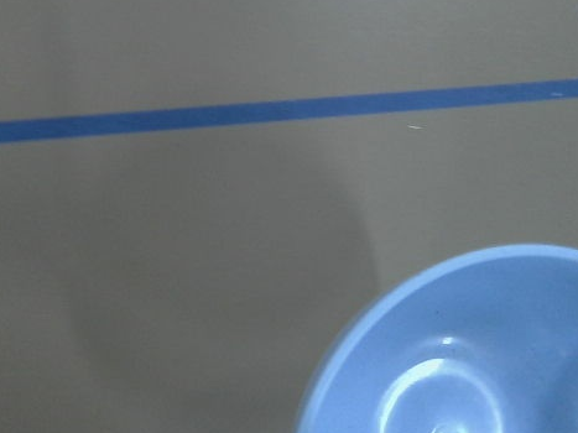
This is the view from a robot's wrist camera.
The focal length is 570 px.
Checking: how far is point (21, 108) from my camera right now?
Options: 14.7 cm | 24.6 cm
24.6 cm
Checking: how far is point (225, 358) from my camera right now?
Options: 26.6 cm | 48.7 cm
26.6 cm
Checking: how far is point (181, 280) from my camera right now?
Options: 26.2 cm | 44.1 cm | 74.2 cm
26.2 cm
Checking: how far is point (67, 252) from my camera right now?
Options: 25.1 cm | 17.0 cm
25.1 cm
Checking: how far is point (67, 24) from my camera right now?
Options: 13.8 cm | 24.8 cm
24.8 cm
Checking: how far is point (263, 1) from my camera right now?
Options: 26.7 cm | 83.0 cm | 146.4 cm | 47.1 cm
26.7 cm
